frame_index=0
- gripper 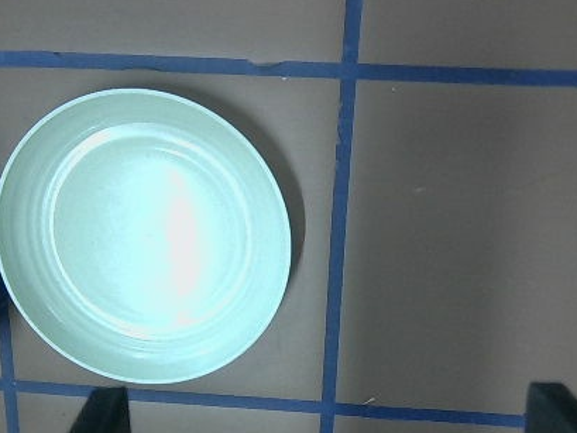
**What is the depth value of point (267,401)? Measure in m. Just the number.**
0.471

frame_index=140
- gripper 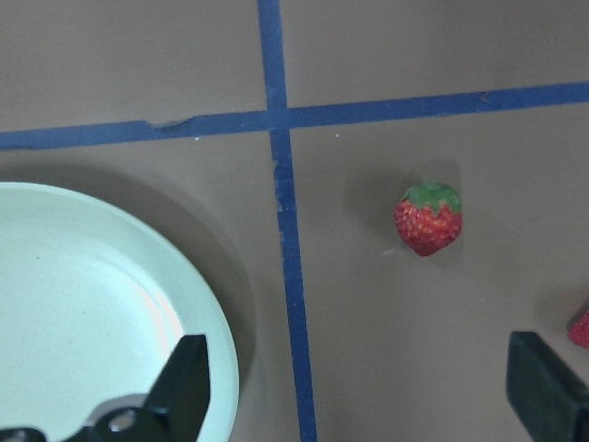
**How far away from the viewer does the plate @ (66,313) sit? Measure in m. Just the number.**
0.261

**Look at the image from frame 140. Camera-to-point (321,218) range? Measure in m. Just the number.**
0.253

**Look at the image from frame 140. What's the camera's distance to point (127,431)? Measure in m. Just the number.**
0.098

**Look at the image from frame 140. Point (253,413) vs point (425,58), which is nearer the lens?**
point (425,58)

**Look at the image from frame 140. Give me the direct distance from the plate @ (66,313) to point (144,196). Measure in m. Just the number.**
0.073

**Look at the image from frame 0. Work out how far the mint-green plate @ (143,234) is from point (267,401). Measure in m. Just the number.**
0.149

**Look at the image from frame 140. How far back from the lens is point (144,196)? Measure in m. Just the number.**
0.251

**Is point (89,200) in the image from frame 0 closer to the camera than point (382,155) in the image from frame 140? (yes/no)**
No

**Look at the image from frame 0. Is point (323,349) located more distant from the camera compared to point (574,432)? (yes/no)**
Yes

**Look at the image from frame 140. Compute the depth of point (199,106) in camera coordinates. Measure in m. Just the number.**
0.240

